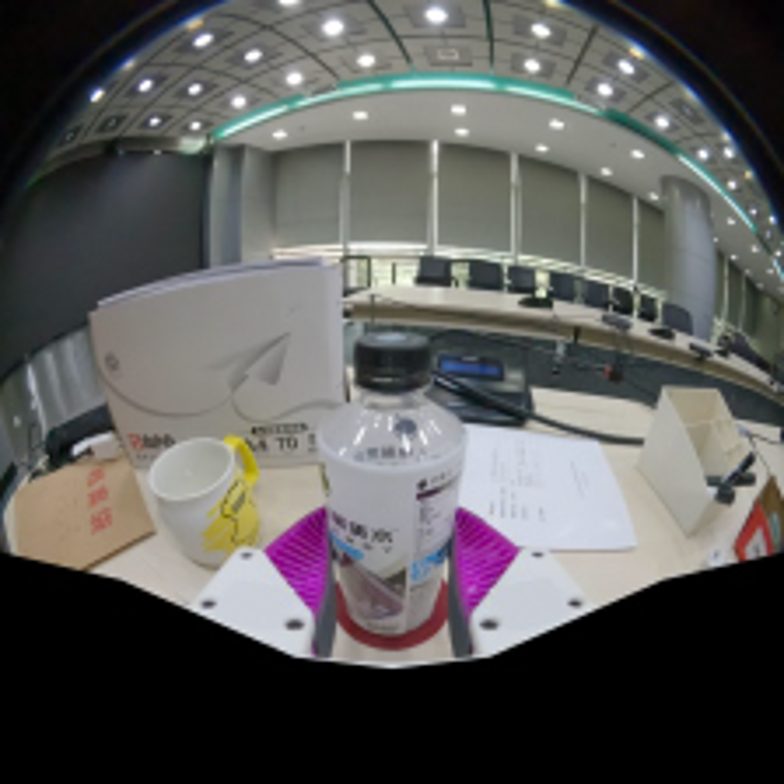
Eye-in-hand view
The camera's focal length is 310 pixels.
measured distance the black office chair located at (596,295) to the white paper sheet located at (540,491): 5096 mm
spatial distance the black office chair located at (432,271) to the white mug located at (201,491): 4374 mm
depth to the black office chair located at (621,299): 4256 mm
